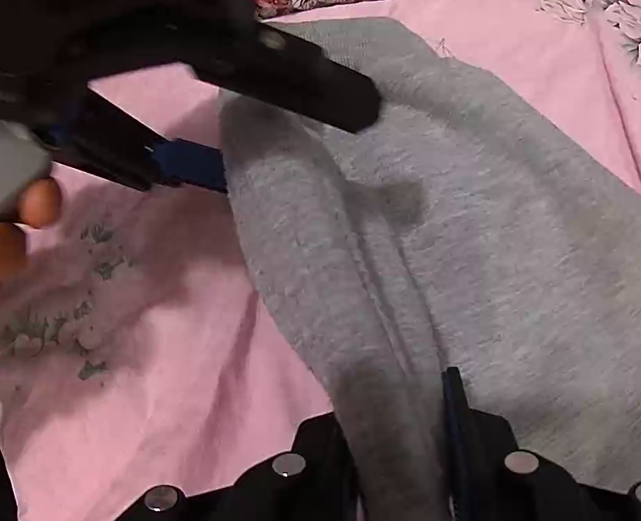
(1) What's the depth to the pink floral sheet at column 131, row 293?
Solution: 17.6 cm
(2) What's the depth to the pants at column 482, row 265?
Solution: 14.6 cm
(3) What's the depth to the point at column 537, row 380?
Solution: 12.6 cm
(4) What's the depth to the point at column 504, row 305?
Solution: 14.0 cm
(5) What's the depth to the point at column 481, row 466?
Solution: 7.2 cm
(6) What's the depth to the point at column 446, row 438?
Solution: 9.3 cm
